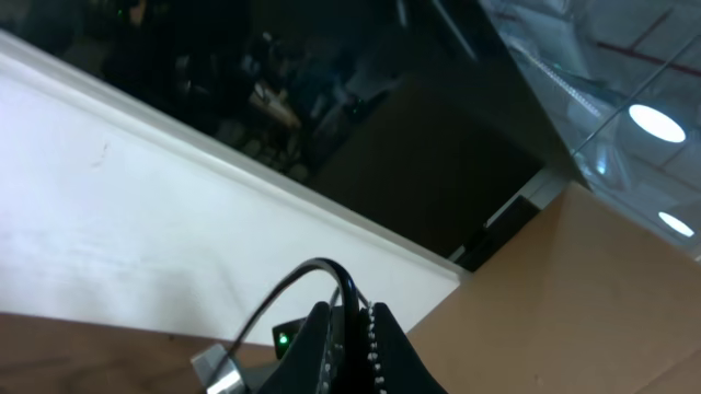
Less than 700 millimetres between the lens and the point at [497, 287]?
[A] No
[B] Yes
[A] No
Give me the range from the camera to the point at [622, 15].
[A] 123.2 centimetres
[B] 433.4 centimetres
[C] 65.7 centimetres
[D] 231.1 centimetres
[D] 231.1 centimetres
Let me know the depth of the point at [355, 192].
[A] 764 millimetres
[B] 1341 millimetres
[A] 764 millimetres
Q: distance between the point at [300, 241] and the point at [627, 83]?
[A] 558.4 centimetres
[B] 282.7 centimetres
[B] 282.7 centimetres
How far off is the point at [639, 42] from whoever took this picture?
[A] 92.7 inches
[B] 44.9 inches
[A] 92.7 inches
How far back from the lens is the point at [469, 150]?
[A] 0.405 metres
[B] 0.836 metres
[B] 0.836 metres
